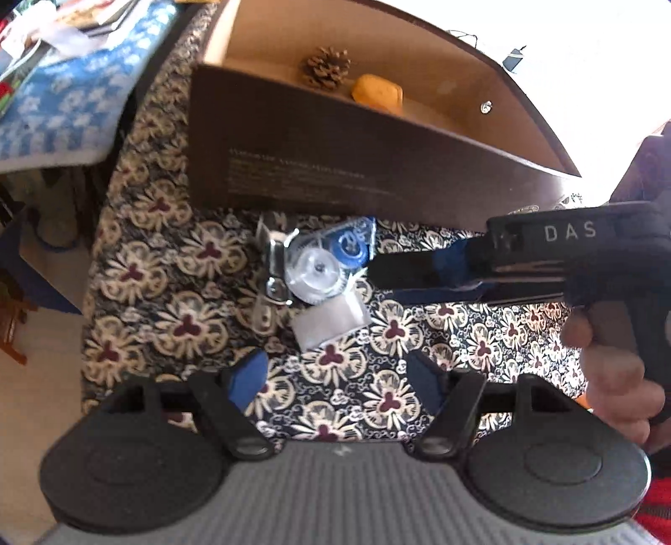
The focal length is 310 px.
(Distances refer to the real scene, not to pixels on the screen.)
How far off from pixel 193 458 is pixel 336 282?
0.492 feet

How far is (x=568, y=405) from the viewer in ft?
0.220

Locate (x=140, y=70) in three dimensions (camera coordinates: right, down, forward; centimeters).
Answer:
(-22.1, -22.5, 22.6)

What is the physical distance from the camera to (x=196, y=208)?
18.4 centimetres

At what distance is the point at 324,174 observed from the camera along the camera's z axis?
0.543ft

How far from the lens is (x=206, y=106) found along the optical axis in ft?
0.365

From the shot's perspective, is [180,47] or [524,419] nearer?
[524,419]

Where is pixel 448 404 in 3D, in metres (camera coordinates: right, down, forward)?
(0.028, 0.034, 0.076)

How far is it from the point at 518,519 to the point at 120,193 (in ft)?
0.807

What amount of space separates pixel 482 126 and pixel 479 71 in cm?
7.4

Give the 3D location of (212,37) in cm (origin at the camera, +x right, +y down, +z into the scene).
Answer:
(-6.7, -12.2, 11.2)

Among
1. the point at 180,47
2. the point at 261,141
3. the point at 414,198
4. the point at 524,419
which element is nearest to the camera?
the point at 524,419

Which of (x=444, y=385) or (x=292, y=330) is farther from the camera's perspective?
(x=292, y=330)

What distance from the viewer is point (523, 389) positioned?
7.7 centimetres

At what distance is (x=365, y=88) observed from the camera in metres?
0.266

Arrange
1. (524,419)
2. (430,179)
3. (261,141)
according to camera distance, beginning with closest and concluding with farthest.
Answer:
(524,419) < (261,141) < (430,179)

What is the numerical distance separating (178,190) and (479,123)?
34.7 cm

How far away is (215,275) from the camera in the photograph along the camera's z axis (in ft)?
0.568

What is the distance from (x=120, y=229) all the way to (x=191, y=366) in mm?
98

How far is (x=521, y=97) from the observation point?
26.9cm

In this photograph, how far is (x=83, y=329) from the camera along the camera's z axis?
13.0 cm

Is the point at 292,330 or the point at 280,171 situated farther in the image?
the point at 292,330

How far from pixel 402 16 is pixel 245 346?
32.9 centimetres
